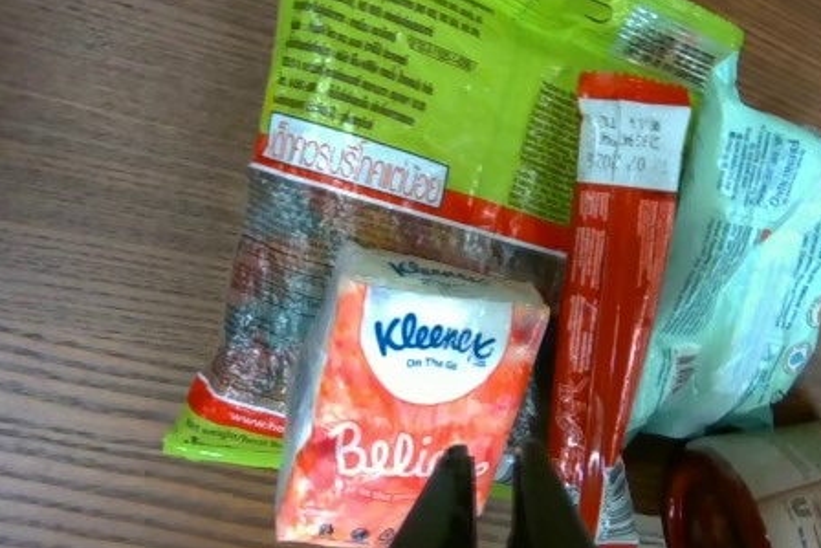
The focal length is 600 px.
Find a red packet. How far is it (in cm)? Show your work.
Position in the image: (636, 109)
Opposite edges: (562, 311), (653, 319)
Size in pixels = √((653 − 562)² + (319 − 311)²) = 91 px
Physical size ≈ 2.8 cm
Depth = focal length × physical size ÷ size in pixels = 600 × 2.8 ÷ 91 = 18.5 cm
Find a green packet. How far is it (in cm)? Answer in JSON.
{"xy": [776, 189], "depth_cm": 17.7}
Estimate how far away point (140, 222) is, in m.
0.17
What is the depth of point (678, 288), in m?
0.18
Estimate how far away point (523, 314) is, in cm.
14.5
